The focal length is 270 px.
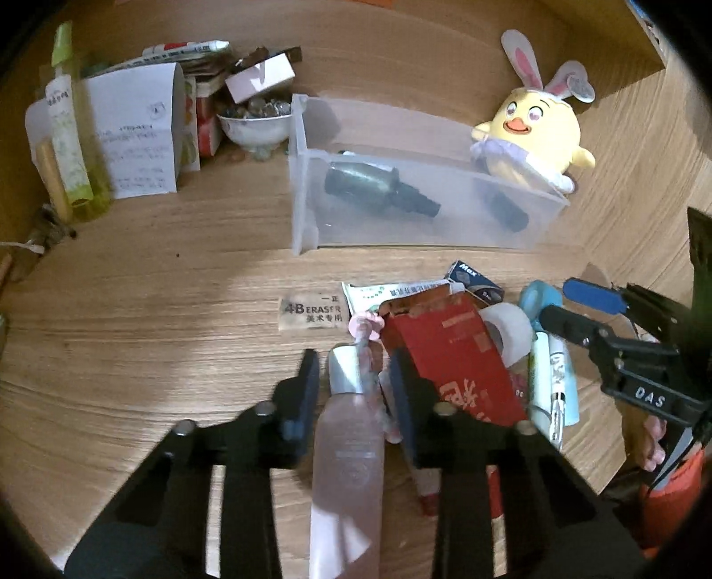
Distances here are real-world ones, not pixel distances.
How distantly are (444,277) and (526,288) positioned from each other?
0.068 meters

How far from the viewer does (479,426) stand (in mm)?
70

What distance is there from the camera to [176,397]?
0.112 metres

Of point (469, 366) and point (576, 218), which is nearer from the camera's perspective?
point (469, 366)

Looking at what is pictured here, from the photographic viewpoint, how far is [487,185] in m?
0.175

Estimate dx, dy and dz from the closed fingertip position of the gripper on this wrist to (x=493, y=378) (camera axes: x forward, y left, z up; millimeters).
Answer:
(1, -77, -15)

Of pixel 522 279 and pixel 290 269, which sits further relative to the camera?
pixel 522 279

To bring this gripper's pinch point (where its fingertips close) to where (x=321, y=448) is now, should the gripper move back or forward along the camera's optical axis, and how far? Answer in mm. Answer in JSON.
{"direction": "back", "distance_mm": 23}

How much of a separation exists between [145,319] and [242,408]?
88mm

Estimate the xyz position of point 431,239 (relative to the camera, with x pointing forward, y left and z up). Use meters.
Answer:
(0.217, -0.062, 0.040)

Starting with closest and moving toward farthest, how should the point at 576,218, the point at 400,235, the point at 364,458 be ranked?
the point at 364,458 < the point at 400,235 < the point at 576,218

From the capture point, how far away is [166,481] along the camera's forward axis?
0.152ft

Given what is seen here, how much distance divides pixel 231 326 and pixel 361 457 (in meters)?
0.101

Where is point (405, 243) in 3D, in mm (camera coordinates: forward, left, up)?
(215, -40, 36)

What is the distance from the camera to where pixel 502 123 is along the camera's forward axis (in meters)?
0.310

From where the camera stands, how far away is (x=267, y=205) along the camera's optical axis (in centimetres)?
22.3

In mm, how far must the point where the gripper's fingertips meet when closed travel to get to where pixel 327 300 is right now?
42

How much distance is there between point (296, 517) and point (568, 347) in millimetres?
237

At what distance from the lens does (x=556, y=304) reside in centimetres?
16.0

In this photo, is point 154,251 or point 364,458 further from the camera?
point 154,251

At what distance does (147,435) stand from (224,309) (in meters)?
0.090

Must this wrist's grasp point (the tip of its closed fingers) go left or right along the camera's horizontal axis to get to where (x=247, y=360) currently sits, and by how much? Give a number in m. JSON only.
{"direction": "left", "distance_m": 0.058}

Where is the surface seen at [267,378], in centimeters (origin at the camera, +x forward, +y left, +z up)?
(13.2, 4.6, -4.7)

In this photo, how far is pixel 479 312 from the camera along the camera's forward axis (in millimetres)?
152

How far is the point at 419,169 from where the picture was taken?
15.6 cm

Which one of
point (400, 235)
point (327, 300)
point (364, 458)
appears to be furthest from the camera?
point (400, 235)

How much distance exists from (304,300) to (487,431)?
0.384 feet
